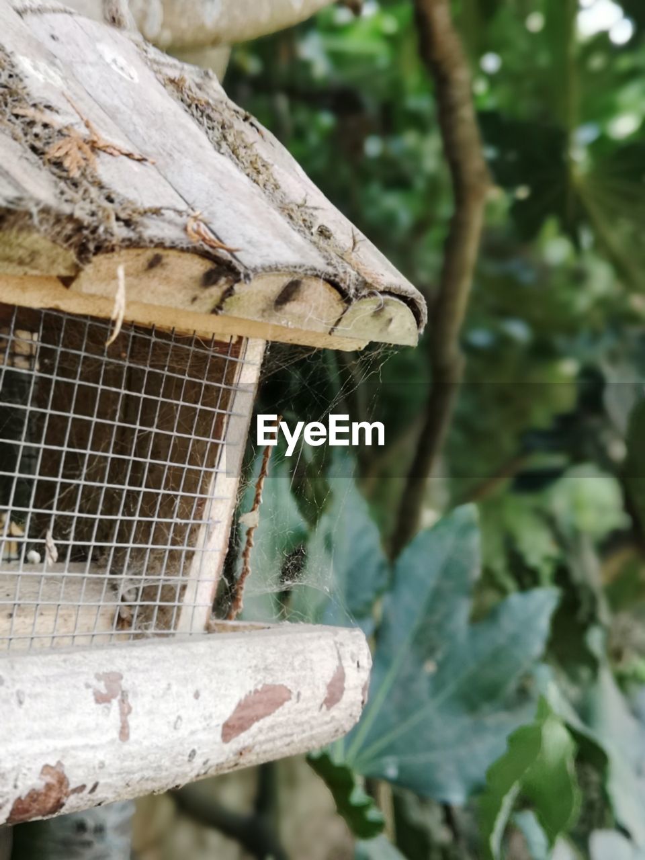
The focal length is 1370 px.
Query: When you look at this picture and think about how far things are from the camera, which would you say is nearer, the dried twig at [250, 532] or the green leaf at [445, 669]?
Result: The dried twig
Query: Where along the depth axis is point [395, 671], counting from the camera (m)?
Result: 0.955 m
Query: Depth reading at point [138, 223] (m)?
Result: 0.481 m
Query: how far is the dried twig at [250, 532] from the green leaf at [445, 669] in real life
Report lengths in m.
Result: 0.346 m
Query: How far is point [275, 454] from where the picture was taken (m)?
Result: 0.640 m
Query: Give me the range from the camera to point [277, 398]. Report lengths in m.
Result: 0.630 m
